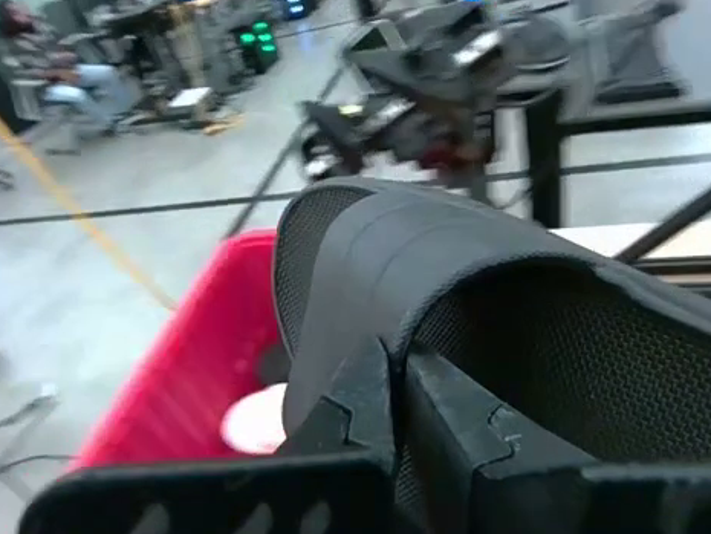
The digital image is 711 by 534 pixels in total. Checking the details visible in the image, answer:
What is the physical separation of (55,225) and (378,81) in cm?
373.2

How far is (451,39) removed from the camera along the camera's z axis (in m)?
0.35

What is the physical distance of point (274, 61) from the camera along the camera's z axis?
497.5cm

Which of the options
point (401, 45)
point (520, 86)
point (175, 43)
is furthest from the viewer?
point (175, 43)

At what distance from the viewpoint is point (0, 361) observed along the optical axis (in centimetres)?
243.9

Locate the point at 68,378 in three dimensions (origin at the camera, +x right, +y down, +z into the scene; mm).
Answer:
(-1306, 507, 2225)

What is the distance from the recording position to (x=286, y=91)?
4.29 m

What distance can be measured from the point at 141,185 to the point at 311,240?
3801 mm

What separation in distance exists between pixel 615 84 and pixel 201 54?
4.20m

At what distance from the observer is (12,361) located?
2.42 m

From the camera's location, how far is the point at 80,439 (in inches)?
75.97

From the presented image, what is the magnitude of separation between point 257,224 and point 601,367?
2.75m

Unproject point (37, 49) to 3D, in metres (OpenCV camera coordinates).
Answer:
(-2.775, -1.895, 4.273)

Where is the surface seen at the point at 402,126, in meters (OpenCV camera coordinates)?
(0.035, -0.105, 0.370)

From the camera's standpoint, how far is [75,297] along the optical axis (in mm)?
2706

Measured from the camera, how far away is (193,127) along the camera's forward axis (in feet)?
13.79

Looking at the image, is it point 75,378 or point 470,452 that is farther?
point 75,378

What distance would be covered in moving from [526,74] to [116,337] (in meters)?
2.13

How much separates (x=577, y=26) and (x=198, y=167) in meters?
2.94

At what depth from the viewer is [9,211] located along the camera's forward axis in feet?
12.52

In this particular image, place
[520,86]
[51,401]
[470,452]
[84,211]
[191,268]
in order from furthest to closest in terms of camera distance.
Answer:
[84,211] → [191,268] → [51,401] → [520,86] → [470,452]

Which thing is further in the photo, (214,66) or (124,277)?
(214,66)

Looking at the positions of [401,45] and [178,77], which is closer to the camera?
[401,45]
